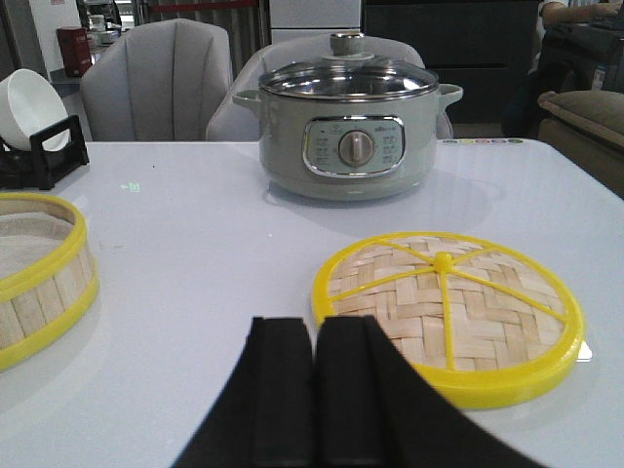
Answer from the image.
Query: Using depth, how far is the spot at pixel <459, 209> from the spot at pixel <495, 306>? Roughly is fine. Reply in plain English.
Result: Somewhere around 10 inches.
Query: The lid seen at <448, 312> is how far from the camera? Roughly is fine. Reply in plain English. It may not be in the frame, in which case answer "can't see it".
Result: About 14 inches.
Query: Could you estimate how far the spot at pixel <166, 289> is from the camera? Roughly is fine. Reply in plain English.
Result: Depth: 18 inches.
